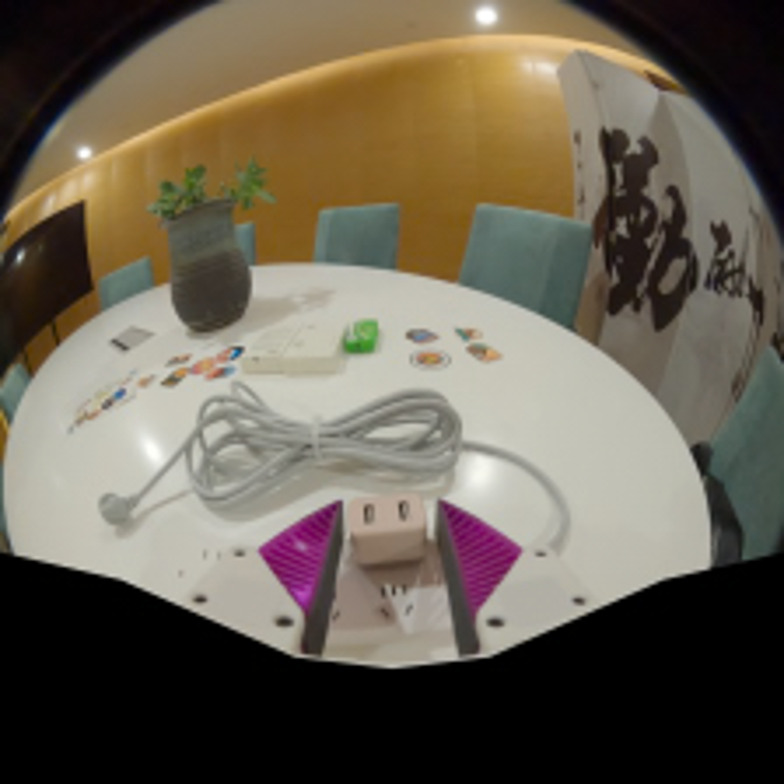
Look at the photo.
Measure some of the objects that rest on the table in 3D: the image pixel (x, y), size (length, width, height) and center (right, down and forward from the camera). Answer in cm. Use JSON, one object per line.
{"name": "coiled gray cable", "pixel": [236, 449], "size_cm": [54.1, 21.7, 6.2], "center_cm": [-13.2, 3.7, 27.2]}

